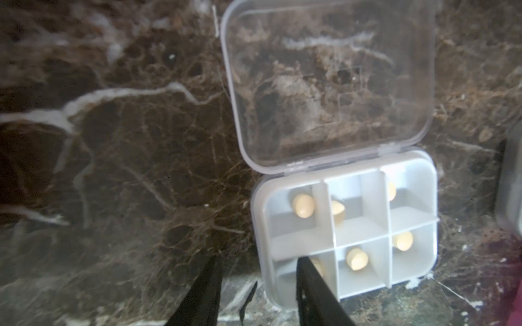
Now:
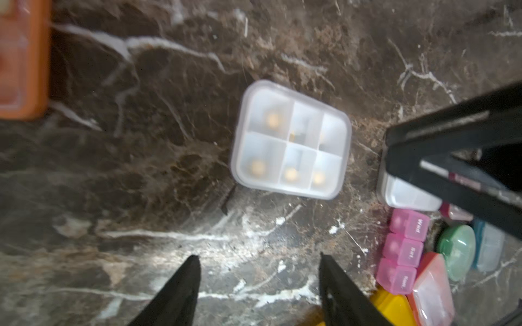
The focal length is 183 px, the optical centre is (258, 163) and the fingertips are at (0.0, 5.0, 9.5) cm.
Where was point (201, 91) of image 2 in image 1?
[171, 142]
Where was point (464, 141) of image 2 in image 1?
out of view
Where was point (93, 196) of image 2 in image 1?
[84, 294]
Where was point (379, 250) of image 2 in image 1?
[506, 300]
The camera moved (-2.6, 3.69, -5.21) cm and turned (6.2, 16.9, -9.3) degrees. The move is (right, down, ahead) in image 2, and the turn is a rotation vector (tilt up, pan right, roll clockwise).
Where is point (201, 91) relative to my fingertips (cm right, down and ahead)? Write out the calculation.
Match in image 1: (171, 142)
Lens distortion: small
Without the rotation = (171, 142) rotated by (-6.2, -16.9, 9.3) degrees = (98, 138)
Disparity in x = 98 - 201 = -103 px
Pixels from centre = 98 - 258 = -160 px
Depth = (focal length × move right - pixels from centre × move ahead) / disparity = (183 × (-2.6) - (-160) × (-5.21)) / (-103) = (-475.8 - 833.6) / (-103) = -1309.4 / (-103) = 12.7 cm
Right of the camera ≈ -4.0 cm
Down from the camera ≈ -4.6 cm
From the fingertips = (right, down, depth) - fingertips = (-4.0, -4.6, 12.7) - (0.0, 5.0, 9.5) = (-4.0, -9.6, 3.2) cm
Is that point where the fingertips would close? no
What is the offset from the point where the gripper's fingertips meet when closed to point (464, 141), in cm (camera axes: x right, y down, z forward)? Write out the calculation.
Match in image 1: out of view, so can't triangulate
Depth ≈ 8.1 cm
Right of the camera = (x - centre x) × depth / focal length = (464 - 258) × 8.1 / 183 = 9.1 cm
Down from the camera = (y - centre y) × depth / focal length = (141 - 163) × 8.1 / 183 = -1.0 cm
From the fingertips = (right, down, depth) - fingertips = (9.1, -1.0, 8.1) - (0.0, 5.0, 9.5) = (9.1, -6.0, -1.4) cm
Is that point where the fingertips would close? no
